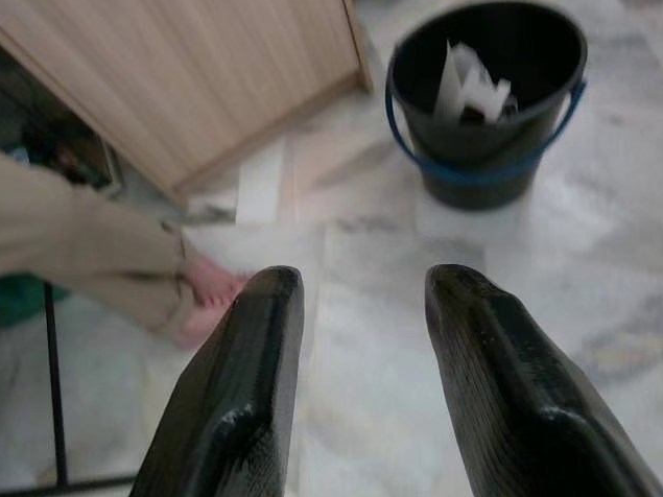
Q: What is the depth value of the surface at (x=400, y=210), in inches?
A: Approx. 36.7 in
Q: Estimate the distance between the camera and the surface at (x=498, y=242). I need it in inches.
A: Approx. 33.4 in
Q: What's the range from the camera to the surface at (x=504, y=234), in inches?
A: Approx. 33.6 in
Q: How far is the surface at (x=554, y=218) from me, looking through this camera, in inches?
A: Approx. 33.1 in
